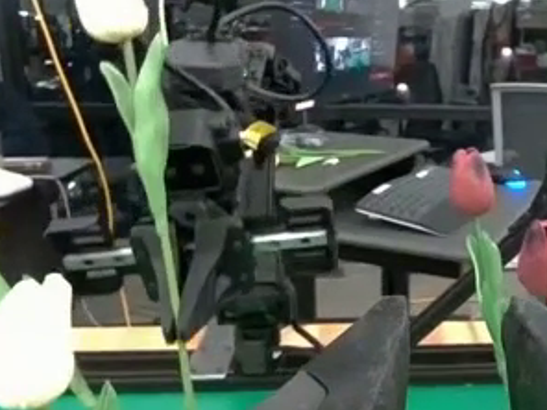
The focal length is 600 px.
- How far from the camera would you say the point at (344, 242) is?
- About 105.2 cm.
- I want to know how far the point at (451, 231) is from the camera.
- It's roughly 103.8 cm from the lens.
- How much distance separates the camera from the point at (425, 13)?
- 339.9 cm, roughly.
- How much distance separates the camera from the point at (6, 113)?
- Roughly 270.9 cm from the viewpoint.
